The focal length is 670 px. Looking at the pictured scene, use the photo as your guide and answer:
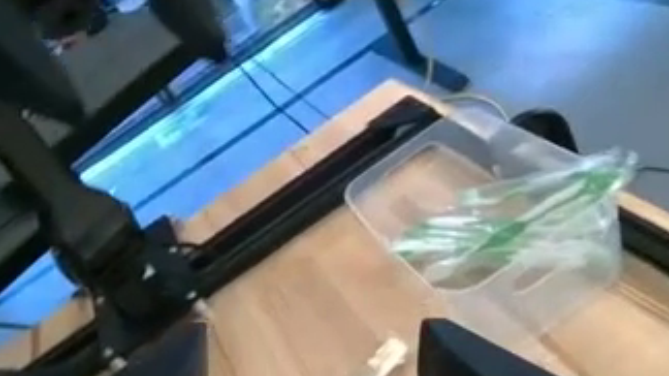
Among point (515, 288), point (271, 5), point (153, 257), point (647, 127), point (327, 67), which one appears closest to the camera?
point (515, 288)

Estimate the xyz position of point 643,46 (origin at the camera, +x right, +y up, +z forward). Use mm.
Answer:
(979, 449, 2280)

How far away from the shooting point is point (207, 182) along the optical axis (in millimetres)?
3046

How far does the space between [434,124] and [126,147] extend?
11.196 ft

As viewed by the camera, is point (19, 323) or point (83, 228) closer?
point (83, 228)

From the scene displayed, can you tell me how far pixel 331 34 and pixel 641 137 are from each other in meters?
2.057

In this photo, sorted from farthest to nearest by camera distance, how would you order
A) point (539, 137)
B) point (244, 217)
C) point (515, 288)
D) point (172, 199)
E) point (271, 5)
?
point (271, 5) → point (172, 199) → point (244, 217) → point (539, 137) → point (515, 288)

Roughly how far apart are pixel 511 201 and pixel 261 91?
307.0 centimetres

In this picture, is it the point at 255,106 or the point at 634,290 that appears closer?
the point at 634,290

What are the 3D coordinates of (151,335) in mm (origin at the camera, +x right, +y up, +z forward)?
(-193, -155, 678)

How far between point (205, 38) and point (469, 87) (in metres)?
2.478

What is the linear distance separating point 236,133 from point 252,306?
2.699 meters

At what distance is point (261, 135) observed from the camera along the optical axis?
3.164m

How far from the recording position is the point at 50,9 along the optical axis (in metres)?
0.230

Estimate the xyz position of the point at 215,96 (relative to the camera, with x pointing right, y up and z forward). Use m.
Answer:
(-0.693, 0.527, 3.831)

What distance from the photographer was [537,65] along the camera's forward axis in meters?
2.487

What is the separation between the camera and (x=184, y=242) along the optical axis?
781mm

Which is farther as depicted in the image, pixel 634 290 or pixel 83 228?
pixel 83 228

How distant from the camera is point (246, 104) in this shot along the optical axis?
11.581 feet

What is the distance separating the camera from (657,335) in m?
0.449

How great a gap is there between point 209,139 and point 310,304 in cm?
287.6

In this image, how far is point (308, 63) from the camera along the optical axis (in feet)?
11.532

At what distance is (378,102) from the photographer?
0.859 m
